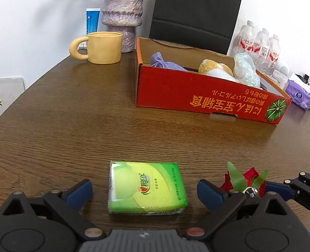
Camera-to-yellow mug at (100, 47) range, in inches? -> 15.3
Estimate the camera's range to the purple vase at (123, 12). Use inches. -> 17.0
How much distance separates the camera from the red cardboard box at (205, 94), in inches? -> 10.6
